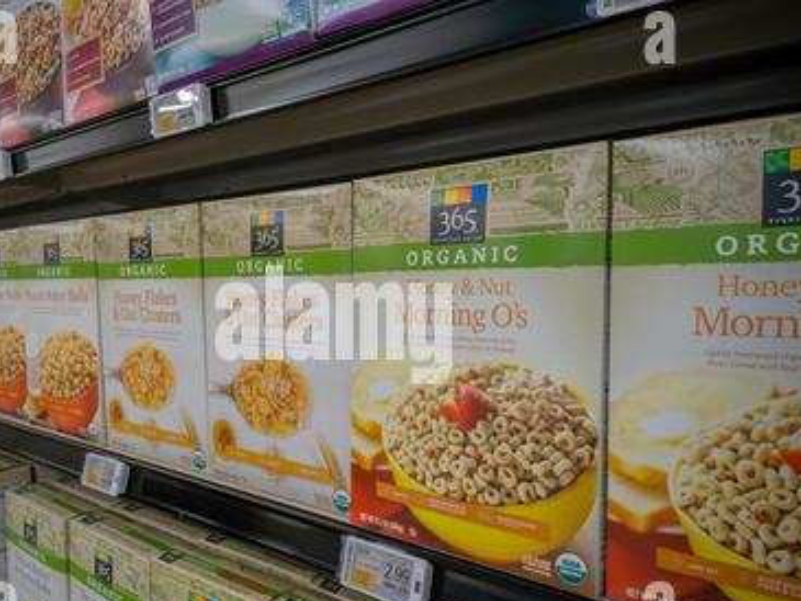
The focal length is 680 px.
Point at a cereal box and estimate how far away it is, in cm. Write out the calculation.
Position in the image: (501, 367)
Endpoints: (483, 161), (488, 564)
Size in pixels = √((488 − 483)² + (564 − 161)²) = 403 px
Real size ≈ 25.5 cm
Depth = focal length × real size ÷ size in pixels = 680 × 25.5 ÷ 403 = 43.0 cm
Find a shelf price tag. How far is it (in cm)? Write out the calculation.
Position in the image: (387, 573)
Endpoints: (341, 551), (429, 595)
Size in pixels = √((429 − 341)² + (595 − 551)²) = 98 px
Real size ≈ 7.0 cm
Depth = focal length × real size ÷ size in pixels = 680 × 7.0 ÷ 98 = 48.6 cm
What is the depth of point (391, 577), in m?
0.485
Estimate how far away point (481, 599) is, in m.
0.462
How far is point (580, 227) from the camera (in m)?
0.390
